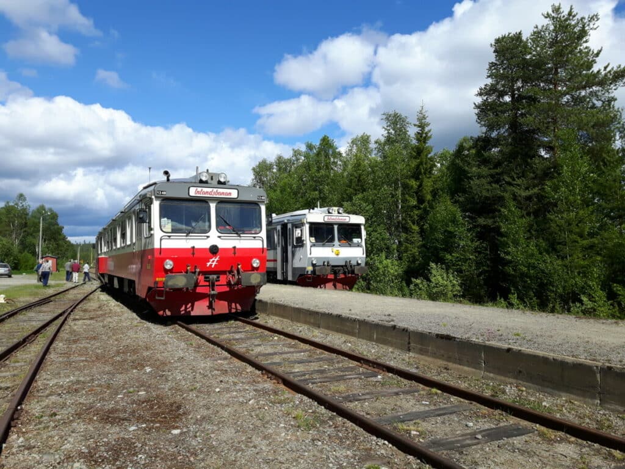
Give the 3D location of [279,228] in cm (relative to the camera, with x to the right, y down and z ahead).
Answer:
(-146, -28, 2138)

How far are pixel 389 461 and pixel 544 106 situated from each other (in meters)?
26.2

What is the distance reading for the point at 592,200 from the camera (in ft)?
73.7

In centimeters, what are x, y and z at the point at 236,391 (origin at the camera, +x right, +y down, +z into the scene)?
(-91, 188, 583)

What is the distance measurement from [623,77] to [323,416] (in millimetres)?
28856

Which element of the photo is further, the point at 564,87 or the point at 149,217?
the point at 564,87

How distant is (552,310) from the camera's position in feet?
60.9

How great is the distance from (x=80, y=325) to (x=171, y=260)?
3371mm

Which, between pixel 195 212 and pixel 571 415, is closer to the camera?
pixel 571 415

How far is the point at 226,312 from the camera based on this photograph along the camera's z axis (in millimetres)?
11711

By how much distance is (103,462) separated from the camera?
380cm

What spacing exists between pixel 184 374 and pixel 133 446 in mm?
2544

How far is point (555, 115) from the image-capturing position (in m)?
25.9

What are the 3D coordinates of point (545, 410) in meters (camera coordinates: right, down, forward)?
(2.46, 1.85, 5.13)

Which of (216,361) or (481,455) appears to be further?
(216,361)

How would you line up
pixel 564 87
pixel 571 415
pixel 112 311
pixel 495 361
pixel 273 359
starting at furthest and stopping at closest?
pixel 564 87, pixel 112 311, pixel 273 359, pixel 495 361, pixel 571 415

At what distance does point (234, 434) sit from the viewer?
442 cm

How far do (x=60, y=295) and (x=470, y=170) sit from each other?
23.5 m

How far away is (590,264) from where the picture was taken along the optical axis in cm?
2092

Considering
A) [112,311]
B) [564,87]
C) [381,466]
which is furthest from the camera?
[564,87]

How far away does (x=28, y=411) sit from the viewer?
5082 millimetres

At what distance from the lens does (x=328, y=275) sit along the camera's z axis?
773 inches

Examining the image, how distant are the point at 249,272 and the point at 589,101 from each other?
23880 millimetres
